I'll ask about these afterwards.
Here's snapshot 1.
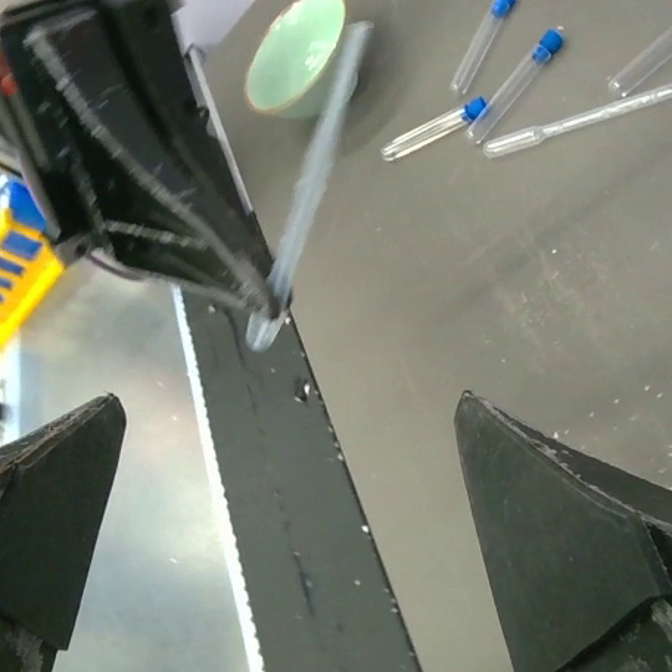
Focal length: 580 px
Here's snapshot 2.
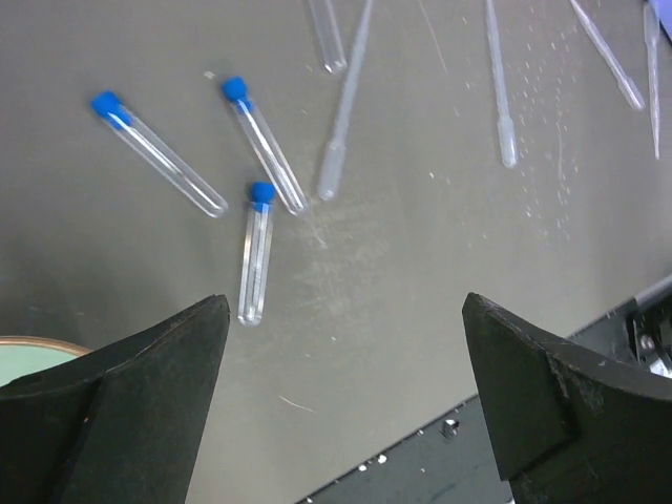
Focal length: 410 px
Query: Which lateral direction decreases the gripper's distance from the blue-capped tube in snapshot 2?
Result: Left.
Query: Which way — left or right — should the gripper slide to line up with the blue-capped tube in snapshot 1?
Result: Right.
